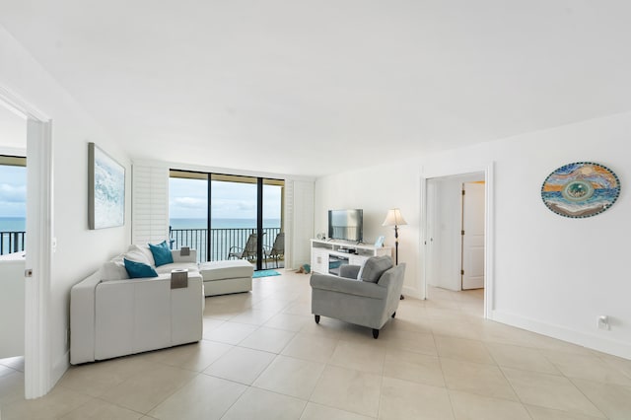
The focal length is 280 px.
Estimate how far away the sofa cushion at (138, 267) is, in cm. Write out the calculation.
Endpoints: (124, 267), (158, 275)
Real size ≈ 33.7 cm
Apparent size = sqrt((158 - 124)^2 + (275 - 267)^2) = 35 px
Depth = focal length * real size / apparent size = 280 * 33.7 / 35 = 269.6 cm
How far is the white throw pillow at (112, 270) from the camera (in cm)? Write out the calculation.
Endpoints: (100, 275), (128, 275)
Real size ≈ 26.4 cm
Apparent size = 128 - 100 = 28 px
Depth = focal length * real size / apparent size = 280 * 26.4 / 28 = 264.0 cm
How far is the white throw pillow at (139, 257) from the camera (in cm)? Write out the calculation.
Endpoints: (124, 253), (154, 262)
Real size ≈ 39.2 cm
Apparent size = sqrt((154 - 124)^2 + (262 - 253)^2) = 31 px
Depth = focal length * real size / apparent size = 280 * 39.2 / 31 = 354.1 cm
